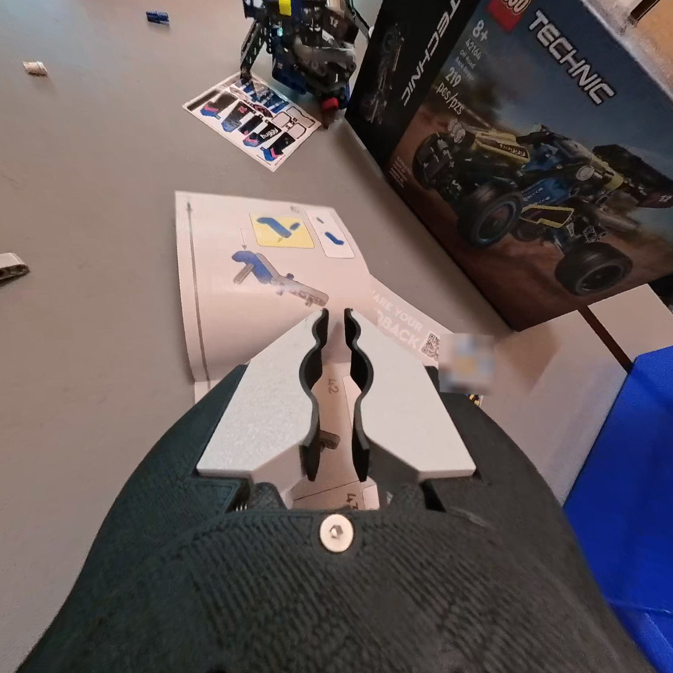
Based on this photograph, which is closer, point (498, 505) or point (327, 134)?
point (498, 505)

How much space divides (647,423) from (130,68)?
474 millimetres

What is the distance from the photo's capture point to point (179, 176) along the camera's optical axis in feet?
0.62

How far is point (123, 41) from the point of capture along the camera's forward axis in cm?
20.9

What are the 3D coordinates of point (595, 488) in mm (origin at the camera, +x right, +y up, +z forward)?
(188, -111, 206)

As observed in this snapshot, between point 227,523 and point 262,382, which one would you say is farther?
point 262,382

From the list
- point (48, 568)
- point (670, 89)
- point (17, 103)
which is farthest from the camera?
point (17, 103)

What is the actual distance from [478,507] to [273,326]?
12.5 centimetres

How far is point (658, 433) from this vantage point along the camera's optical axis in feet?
0.69

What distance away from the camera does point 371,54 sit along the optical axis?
220 millimetres

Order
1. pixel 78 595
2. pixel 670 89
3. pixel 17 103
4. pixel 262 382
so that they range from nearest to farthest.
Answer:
pixel 78 595
pixel 262 382
pixel 670 89
pixel 17 103

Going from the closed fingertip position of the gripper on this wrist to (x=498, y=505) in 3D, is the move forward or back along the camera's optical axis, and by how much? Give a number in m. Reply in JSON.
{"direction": "back", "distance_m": 0.095}

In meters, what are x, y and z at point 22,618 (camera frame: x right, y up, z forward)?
(-0.118, -0.106, 0.106)

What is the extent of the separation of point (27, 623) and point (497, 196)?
32.7 centimetres

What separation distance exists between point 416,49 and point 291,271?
18.0cm

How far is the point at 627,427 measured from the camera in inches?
9.22

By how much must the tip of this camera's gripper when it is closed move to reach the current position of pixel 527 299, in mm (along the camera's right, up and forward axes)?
(154, 15, 76)

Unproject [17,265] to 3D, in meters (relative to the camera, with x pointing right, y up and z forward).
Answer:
(-0.153, 0.034, 0.136)

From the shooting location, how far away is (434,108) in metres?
0.20

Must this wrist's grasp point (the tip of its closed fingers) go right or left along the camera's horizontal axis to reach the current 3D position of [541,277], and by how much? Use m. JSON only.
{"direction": "right", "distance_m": 0.154}

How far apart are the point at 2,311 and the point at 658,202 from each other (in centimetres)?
33.9

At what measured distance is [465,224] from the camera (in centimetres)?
23.1

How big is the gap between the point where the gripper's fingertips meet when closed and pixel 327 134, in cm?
19.8

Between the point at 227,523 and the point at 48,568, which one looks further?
the point at 48,568

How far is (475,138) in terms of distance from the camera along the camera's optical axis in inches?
7.68

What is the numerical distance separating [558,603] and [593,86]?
0.736 ft

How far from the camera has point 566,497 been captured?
0.21 meters
